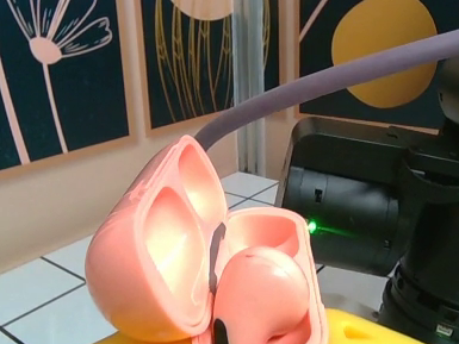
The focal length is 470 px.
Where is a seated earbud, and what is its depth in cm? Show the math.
Position in the image: (261, 302)
Opposite edges: (214, 303), (308, 303)
Size in the image = 308 - 214 = 94 px
Real size ~ 1.5 cm
Distance = focal length * real size / size in the image = 470 * 1.5 / 94 = 7.5 cm
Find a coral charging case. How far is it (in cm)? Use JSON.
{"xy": [147, 263], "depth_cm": 6.3}
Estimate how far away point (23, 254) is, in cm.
60.0
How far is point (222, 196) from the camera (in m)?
0.112
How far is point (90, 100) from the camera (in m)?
0.645
